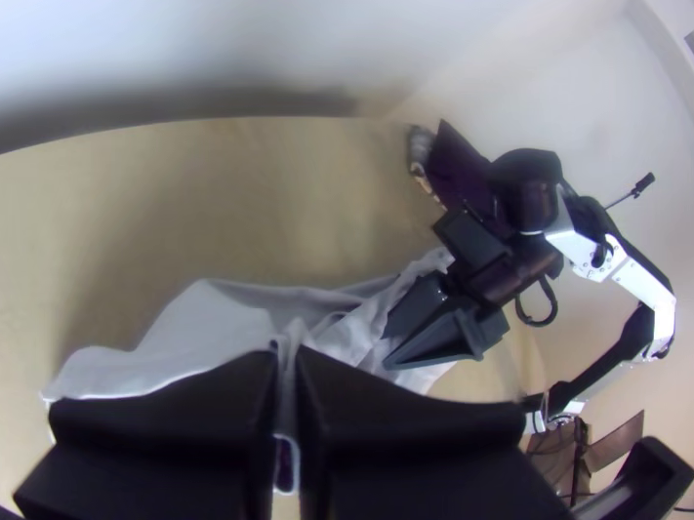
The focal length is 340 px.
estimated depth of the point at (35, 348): 0.151 meters
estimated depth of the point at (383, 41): 0.664 meters
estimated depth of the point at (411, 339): 0.265 meters
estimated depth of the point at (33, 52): 0.215 meters
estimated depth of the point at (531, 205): 0.262 meters
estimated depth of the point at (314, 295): 0.325 meters
